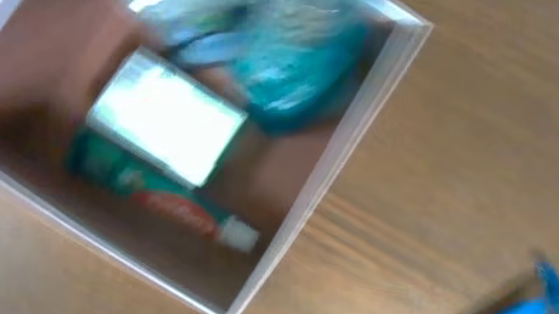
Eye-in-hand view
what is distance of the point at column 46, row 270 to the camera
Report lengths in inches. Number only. 12.9
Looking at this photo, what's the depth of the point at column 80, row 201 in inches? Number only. 11.0
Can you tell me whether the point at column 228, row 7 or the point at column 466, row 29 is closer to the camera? point at column 228, row 7
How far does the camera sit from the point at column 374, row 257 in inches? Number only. 12.9
